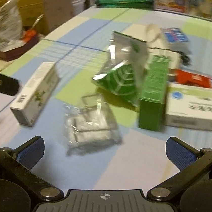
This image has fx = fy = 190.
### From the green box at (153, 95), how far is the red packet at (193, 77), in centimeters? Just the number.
12.7

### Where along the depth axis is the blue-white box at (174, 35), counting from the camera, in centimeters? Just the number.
40.3

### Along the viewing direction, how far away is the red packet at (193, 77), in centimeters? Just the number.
30.9

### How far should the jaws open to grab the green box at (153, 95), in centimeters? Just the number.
3.5

